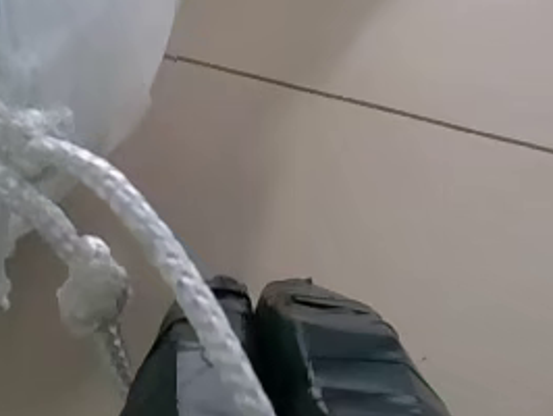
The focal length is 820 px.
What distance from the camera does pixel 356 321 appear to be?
7.9cm

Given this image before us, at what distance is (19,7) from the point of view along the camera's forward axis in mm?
108

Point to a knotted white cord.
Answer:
(94, 292)

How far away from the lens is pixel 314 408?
0.066m

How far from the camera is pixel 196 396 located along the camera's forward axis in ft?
0.215

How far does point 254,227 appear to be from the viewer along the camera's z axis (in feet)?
0.464
